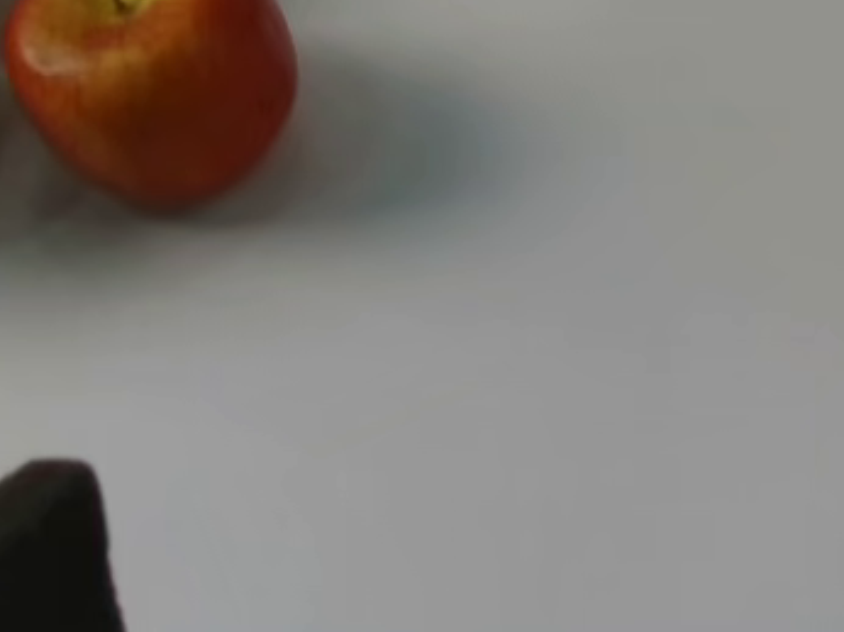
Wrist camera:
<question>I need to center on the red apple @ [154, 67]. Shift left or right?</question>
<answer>Left</answer>
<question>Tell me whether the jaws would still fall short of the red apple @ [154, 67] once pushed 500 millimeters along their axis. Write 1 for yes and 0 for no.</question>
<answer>0</answer>
